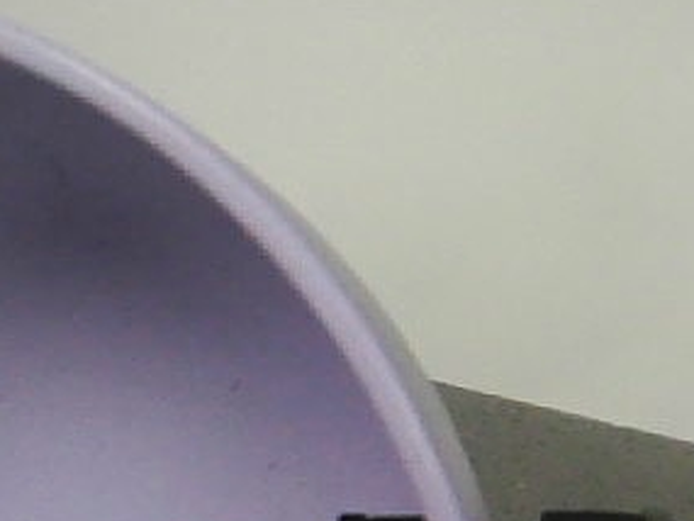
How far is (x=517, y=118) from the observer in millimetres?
696

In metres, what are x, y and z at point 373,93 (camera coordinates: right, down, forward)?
(0.017, -0.102, 0.740)

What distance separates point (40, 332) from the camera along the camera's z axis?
15.4cm

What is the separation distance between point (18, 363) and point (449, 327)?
62.3 centimetres

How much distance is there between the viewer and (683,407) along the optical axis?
70.4 cm

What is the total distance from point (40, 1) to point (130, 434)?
0.735 meters

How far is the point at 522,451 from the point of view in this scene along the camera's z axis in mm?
703

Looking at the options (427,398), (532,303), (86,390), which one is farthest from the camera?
(532,303)

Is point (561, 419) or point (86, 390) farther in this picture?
point (561, 419)

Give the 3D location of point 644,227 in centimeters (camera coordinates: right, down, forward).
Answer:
(17.0, -1.9, 67.8)

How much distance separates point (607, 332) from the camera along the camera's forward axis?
71.3 centimetres

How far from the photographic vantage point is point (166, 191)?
0.132 m

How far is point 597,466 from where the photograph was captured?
68.6cm

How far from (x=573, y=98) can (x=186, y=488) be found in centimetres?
55.2

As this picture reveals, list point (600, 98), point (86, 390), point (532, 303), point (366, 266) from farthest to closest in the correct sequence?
point (366, 266) → point (532, 303) → point (600, 98) → point (86, 390)

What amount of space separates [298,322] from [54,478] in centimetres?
4.6

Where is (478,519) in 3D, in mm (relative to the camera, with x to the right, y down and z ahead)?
(10, 20, 93)

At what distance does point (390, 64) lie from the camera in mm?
726

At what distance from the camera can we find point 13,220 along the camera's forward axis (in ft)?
0.472

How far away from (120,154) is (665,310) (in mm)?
597

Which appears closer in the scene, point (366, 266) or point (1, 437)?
point (1, 437)

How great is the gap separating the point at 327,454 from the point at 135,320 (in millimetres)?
29

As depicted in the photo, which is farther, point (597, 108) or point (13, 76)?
point (597, 108)
